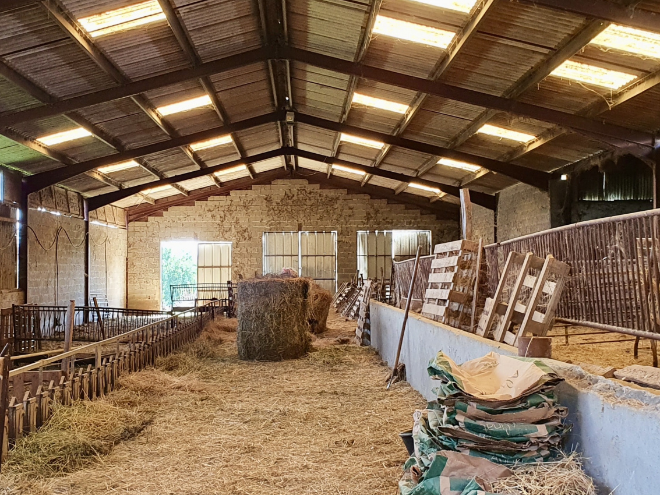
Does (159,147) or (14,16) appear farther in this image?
(159,147)

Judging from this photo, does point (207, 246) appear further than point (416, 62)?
Yes

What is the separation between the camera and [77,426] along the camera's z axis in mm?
6107

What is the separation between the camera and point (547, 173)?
19552 millimetres

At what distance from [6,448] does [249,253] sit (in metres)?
23.9

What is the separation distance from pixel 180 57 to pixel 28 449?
386 inches

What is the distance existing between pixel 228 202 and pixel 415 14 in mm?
19073

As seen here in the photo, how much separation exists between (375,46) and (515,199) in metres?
10.8

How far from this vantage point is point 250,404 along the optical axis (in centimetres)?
846

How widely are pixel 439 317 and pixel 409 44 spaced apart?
18.3ft

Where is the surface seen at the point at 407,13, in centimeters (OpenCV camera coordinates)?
(119, -374, 1132)

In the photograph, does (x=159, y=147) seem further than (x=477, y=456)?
Yes

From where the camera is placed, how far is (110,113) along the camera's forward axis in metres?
15.8

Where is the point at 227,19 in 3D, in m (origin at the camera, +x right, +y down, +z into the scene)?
(-1.89, -4.16, 12.47)

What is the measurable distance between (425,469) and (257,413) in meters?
4.09

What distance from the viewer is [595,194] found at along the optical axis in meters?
19.0

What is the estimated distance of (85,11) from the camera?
10.3 meters

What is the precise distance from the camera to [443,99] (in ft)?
50.6

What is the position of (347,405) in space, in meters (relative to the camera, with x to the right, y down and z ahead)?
(0.19, 1.90, 8.39)

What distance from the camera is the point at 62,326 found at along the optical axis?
17.3 meters

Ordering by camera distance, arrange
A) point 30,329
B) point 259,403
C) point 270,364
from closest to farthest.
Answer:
point 259,403 < point 270,364 < point 30,329

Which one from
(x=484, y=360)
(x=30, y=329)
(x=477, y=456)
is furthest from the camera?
(x=30, y=329)

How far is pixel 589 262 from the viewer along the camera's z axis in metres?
6.06
